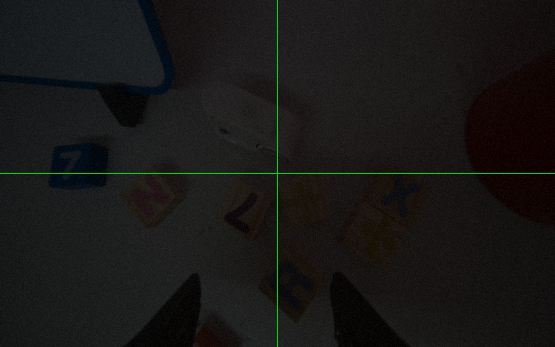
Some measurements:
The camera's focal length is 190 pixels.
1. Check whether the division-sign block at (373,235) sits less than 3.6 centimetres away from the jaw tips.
no
